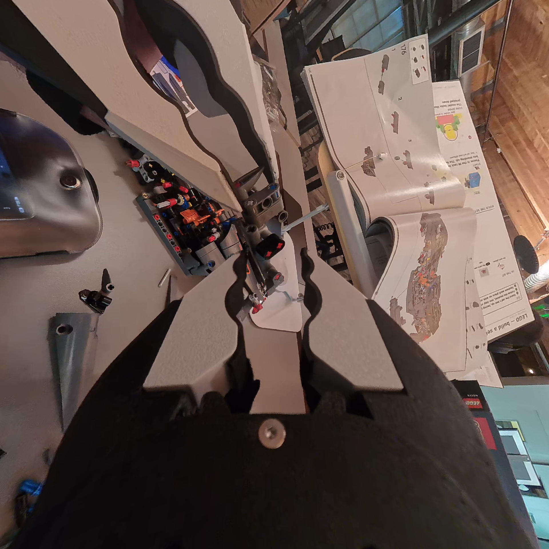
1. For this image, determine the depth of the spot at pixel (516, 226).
466.9 centimeters
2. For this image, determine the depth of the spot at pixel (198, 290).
9.7 centimeters
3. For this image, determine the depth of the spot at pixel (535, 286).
386.8 centimeters
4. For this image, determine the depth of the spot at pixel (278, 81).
81.7 centimeters
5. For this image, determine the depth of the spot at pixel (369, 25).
483.1 centimeters
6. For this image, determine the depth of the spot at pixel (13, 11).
7.0 centimeters
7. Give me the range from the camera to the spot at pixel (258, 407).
31.7 centimeters
